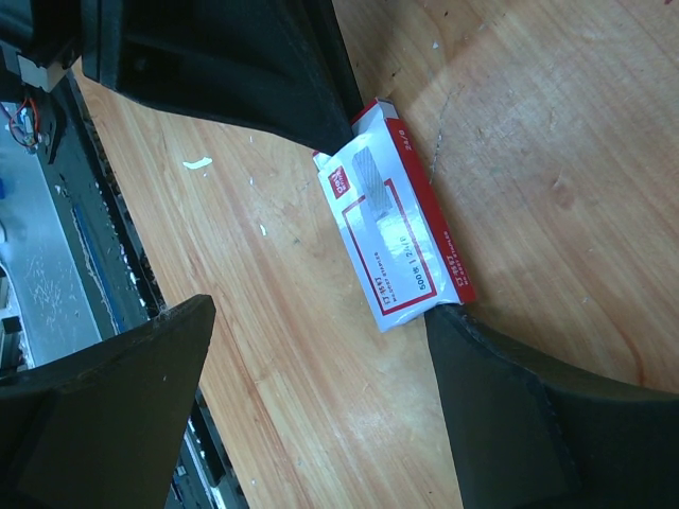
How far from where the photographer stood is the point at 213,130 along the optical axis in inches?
9.14

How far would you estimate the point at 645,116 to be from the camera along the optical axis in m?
0.102

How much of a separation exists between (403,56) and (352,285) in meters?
0.091

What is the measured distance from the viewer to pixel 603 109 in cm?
10.8

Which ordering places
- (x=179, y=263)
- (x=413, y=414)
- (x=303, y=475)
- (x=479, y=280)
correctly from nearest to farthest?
1. (x=479, y=280)
2. (x=413, y=414)
3. (x=303, y=475)
4. (x=179, y=263)

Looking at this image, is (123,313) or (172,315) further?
(123,313)

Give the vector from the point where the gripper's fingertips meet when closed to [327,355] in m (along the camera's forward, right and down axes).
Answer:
(0.047, 0.002, 0.030)

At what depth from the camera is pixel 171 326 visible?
113 mm

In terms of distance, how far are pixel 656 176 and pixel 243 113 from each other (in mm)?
123

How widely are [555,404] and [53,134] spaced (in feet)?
1.600

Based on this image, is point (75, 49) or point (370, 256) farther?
point (370, 256)

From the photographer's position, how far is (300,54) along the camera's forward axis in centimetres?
12.1

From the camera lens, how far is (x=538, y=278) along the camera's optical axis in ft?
0.412

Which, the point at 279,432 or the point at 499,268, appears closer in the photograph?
the point at 499,268

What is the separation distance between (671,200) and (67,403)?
0.138 meters

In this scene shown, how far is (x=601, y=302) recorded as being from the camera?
4.53 inches

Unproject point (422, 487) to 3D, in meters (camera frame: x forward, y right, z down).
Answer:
(0.168, 0.035, 0.097)

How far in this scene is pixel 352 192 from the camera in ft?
0.506

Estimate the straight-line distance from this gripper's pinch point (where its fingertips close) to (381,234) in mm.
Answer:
34

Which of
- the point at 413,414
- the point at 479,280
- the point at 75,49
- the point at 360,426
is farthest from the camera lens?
the point at 360,426

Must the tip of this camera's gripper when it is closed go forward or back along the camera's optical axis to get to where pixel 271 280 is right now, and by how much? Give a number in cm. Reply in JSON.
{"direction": "forward", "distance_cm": 6.7}

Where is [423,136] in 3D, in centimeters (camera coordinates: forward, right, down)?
(14.5, 3.1, -4.1)

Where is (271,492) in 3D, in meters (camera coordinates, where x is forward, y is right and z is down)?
(0.248, -0.040, 0.146)

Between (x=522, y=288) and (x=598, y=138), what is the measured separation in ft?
0.158

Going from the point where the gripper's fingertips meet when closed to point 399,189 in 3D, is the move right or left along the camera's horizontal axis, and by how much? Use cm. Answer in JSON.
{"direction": "right", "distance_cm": 2.8}

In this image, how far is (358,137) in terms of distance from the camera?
14.9cm

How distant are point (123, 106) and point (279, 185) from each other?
0.188 meters
